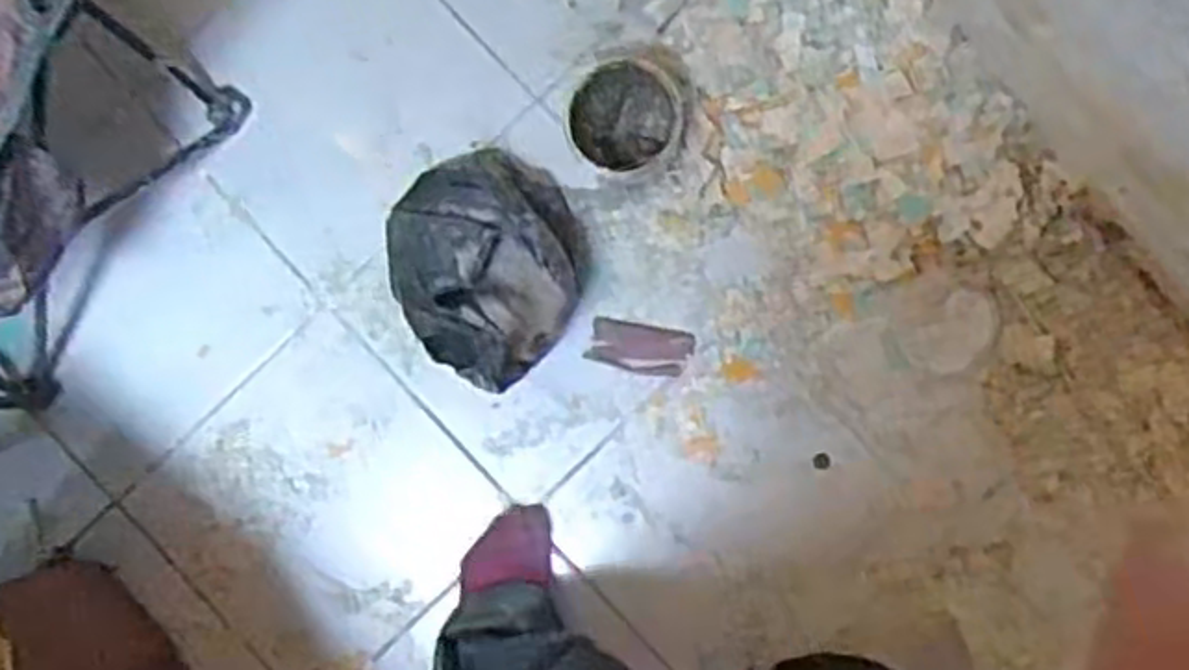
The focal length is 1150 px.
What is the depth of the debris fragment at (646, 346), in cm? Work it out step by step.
Edges: (591, 336), (692, 354)
Actual size ≈ 10.4 cm
Apparent size = sqrt((692 - 591)^2 + (354 - 336)^2) = 103 px
Distance from the camera = focal length * actual size / apparent size = 1150 * 10.4 / 103 = 116.1 cm
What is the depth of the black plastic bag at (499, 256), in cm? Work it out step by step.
Edges: (493, 147), (493, 393)
Actual size ≈ 24.1 cm
Apparent size = 393 - 147 = 246 px
Distance from the camera = focal length * actual size / apparent size = 1150 * 24.1 / 246 = 112.7 cm
